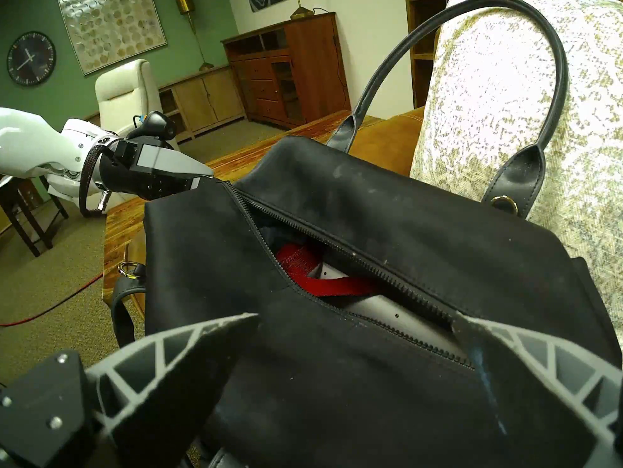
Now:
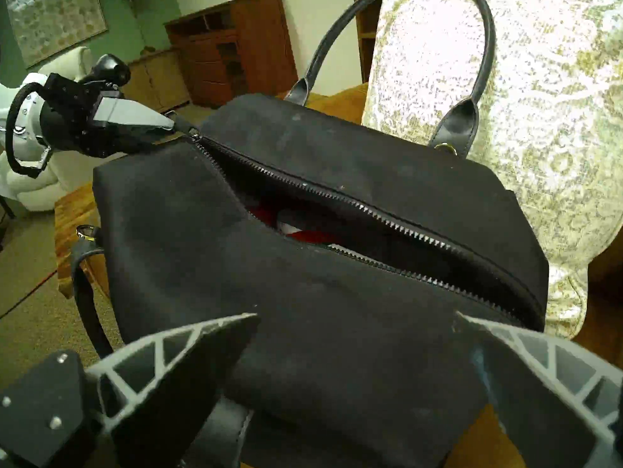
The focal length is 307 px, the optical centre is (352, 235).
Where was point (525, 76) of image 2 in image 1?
[607, 123]
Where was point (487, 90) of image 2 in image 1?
[561, 135]
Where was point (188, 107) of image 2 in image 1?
[243, 123]
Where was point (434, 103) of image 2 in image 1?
[499, 145]
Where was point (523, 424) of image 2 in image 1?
on the gripper
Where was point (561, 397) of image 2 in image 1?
on the gripper
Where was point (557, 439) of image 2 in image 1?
on the gripper
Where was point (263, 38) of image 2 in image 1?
[316, 58]
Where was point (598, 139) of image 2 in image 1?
out of view
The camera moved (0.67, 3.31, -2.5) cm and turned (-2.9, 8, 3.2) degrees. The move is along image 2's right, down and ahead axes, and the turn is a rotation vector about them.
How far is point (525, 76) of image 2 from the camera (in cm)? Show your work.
Same point in image 1: (607, 123)
Lens distortion: too large to triangulate
Estimated depth ≈ 25.1 cm
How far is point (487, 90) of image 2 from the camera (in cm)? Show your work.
Same point in image 1: (561, 135)
Lens distortion: too large to triangulate
Estimated depth ≈ 27.3 cm
